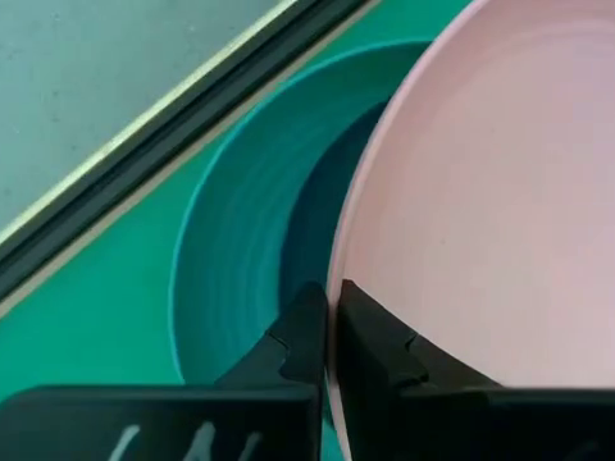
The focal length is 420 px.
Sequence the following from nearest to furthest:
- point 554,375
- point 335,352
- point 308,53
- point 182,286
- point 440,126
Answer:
point 335,352, point 440,126, point 554,375, point 182,286, point 308,53

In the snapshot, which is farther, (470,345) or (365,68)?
(365,68)

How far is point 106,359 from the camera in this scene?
0.707 feet

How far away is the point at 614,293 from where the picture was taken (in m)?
0.14

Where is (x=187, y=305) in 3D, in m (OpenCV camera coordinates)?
(-0.056, 0.035, 0.191)

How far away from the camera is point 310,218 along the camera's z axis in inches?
8.19

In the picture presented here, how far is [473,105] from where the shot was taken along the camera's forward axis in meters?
0.12

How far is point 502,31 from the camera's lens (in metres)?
0.11

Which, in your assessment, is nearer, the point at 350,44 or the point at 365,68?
the point at 365,68

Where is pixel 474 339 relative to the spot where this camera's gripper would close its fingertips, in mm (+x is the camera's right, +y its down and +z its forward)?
(47, 14, 22)

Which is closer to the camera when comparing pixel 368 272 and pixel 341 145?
pixel 368 272

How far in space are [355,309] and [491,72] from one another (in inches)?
3.05

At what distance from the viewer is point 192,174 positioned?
8.65 inches

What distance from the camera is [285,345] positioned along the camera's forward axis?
71mm

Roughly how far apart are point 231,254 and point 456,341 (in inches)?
4.45

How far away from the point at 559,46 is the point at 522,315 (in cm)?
8.1

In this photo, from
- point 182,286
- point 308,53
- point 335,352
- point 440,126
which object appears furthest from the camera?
point 308,53

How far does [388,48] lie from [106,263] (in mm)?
177

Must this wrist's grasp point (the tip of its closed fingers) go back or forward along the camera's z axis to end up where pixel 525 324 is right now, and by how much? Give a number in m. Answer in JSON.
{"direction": "forward", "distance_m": 0.027}

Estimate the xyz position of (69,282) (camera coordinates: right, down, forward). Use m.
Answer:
(-0.127, 0.028, 0.215)

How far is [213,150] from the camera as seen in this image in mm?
220

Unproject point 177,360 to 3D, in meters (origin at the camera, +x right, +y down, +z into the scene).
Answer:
(-0.059, 0.059, 0.185)

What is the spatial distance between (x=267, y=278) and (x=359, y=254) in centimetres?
10.3

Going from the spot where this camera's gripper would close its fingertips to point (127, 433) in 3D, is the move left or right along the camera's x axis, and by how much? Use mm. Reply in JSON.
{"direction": "left", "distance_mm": 20}

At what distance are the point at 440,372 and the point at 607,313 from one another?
118mm

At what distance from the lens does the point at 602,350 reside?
0.15 meters

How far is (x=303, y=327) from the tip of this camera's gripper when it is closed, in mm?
32
